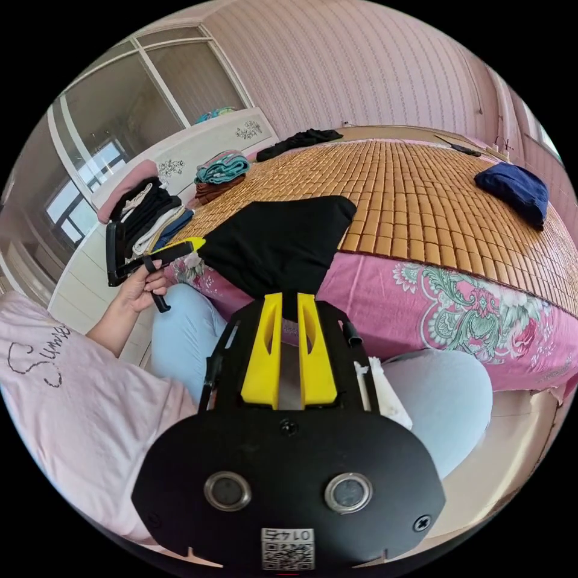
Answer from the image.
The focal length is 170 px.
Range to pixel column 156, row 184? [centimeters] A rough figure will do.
~52cm.
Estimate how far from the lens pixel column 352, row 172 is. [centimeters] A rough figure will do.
~41cm.
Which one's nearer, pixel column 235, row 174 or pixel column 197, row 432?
Pixel column 197, row 432.
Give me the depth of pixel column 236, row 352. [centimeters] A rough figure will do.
~7cm.
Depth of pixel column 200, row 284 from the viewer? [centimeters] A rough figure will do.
~40cm.
